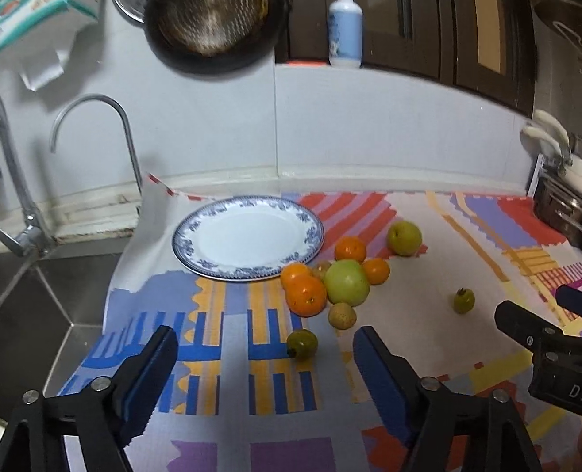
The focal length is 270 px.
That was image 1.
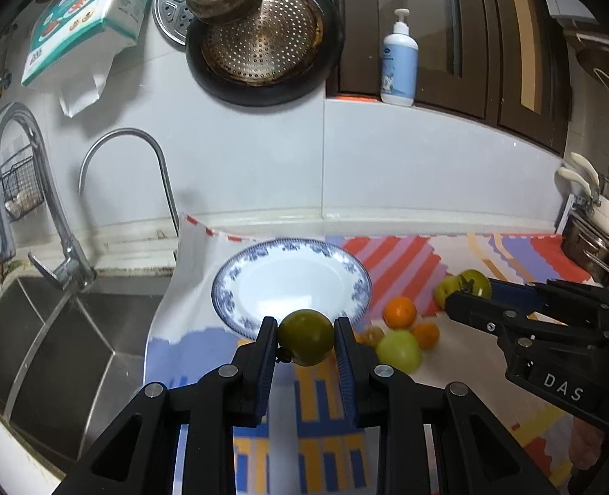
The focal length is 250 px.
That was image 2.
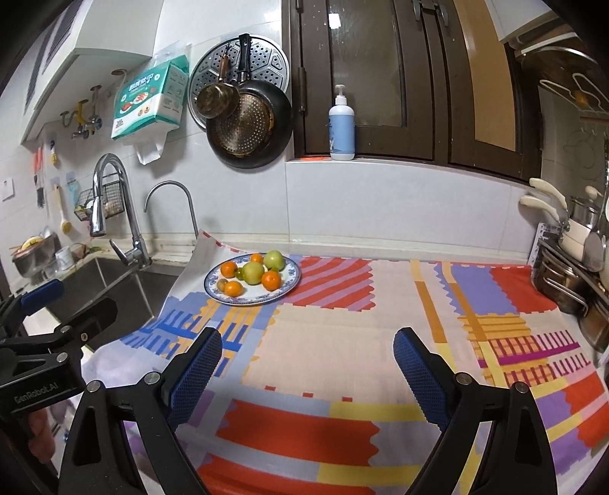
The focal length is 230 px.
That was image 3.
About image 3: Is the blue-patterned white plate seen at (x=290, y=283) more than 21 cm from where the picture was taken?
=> Yes
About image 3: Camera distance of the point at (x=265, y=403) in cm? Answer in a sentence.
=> It's 25.0 cm away.
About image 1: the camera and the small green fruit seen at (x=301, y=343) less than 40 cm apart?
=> Yes
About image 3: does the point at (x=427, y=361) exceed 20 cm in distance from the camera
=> No
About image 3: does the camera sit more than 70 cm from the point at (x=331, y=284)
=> No
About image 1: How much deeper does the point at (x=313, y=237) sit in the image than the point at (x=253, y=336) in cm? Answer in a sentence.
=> The point at (x=313, y=237) sits 12.9 cm further back.
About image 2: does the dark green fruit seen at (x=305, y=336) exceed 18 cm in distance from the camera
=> No
